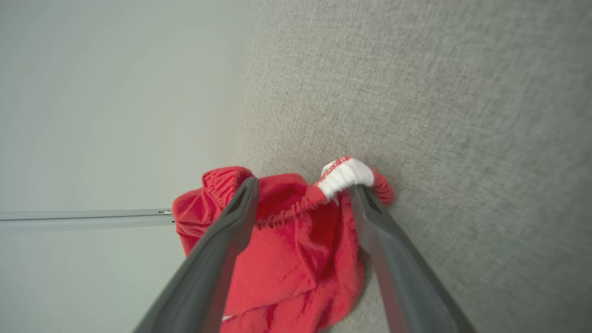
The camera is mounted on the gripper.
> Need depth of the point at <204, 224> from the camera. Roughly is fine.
12 centimetres.
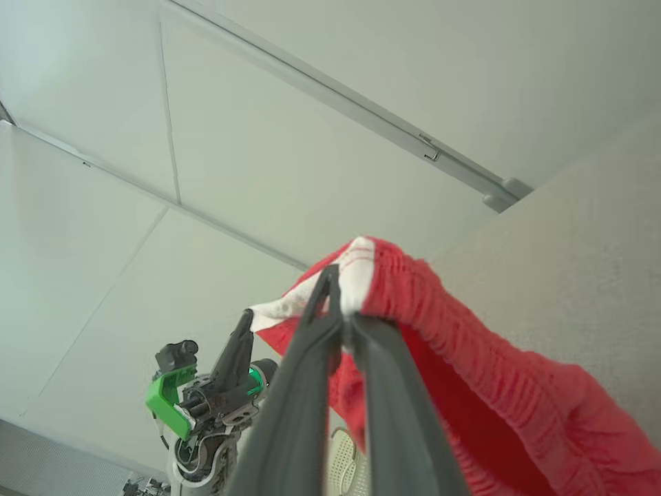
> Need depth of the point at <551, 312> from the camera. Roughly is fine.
35 centimetres.
